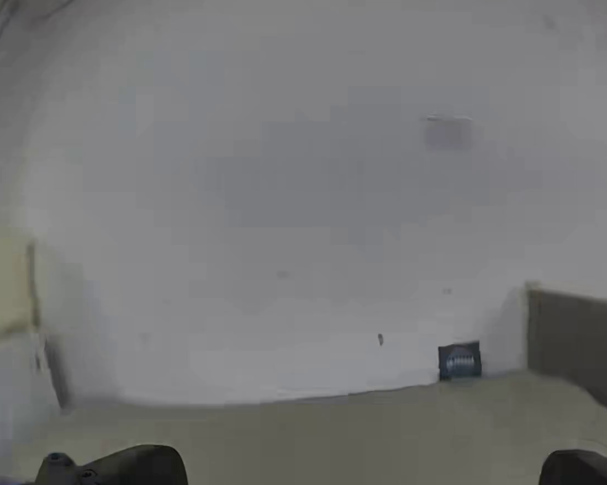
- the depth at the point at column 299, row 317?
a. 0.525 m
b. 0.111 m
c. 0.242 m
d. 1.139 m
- d
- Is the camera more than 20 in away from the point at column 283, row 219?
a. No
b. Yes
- b
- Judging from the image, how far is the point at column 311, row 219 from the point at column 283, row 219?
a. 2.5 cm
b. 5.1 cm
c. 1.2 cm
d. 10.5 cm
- d
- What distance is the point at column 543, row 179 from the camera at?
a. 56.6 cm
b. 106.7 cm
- b
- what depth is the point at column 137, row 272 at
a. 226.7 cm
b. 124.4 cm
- b
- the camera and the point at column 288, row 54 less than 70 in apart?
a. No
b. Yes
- b
